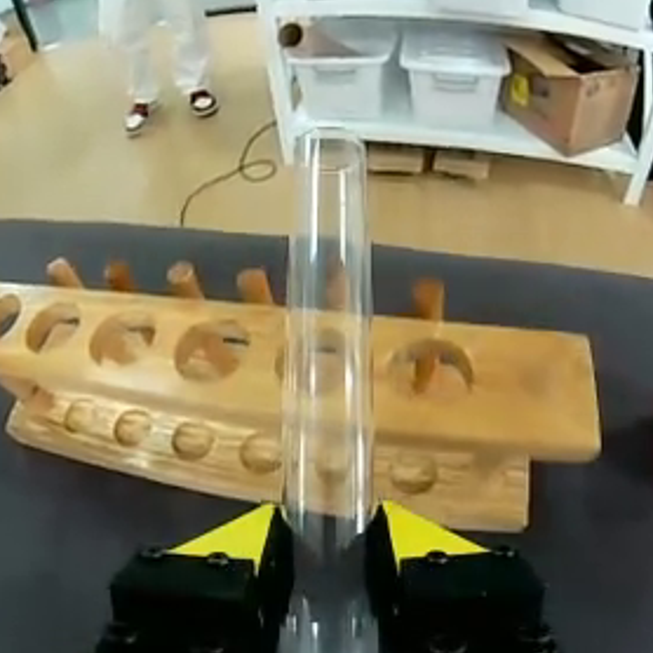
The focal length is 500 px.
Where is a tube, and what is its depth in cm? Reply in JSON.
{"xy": [330, 644], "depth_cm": 8.9}
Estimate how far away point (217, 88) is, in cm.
204.0
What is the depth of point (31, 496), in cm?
19.3
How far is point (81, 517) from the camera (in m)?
0.19
